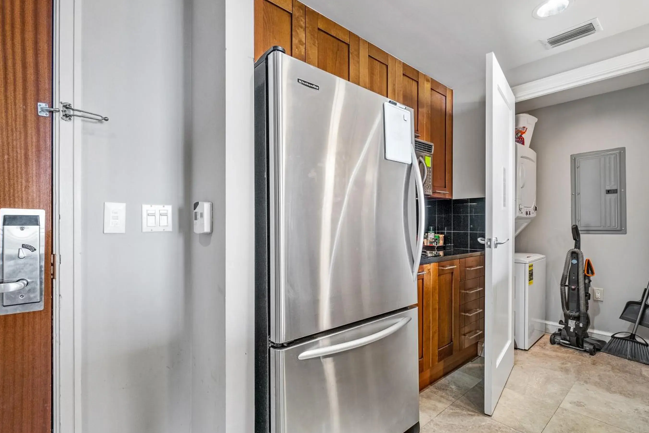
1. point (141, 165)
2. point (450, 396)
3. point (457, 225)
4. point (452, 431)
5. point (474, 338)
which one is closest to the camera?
point (141, 165)

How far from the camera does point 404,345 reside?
5.12ft

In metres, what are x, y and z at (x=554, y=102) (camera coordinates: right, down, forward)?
(2.26, -1.12, 3.14)

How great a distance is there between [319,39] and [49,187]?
61.2 inches

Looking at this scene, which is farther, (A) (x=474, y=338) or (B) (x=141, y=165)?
(A) (x=474, y=338)

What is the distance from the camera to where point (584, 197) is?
3.15m

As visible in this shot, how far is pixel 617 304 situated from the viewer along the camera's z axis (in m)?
2.97

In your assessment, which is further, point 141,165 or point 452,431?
point 452,431

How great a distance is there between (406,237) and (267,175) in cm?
82

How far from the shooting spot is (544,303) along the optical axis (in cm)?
328

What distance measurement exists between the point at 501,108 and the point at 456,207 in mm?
1182

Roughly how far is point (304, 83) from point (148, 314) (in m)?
1.13

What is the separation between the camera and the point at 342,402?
1.26 metres

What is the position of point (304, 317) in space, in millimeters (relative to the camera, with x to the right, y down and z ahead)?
(-78, 379, 1148)

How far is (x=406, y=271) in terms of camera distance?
5.19ft

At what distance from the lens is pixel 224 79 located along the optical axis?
3.67 ft

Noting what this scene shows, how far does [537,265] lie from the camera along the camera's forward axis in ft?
10.1

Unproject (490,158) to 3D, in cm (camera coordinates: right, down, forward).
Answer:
(98, -34, 187)

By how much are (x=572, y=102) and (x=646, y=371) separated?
249 centimetres

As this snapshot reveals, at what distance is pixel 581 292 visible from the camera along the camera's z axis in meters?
2.83

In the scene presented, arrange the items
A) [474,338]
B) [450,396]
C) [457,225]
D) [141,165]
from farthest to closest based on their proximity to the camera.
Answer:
[457,225] → [474,338] → [450,396] → [141,165]

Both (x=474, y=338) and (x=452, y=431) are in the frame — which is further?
(x=474, y=338)

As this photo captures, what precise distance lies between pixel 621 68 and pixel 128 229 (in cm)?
311
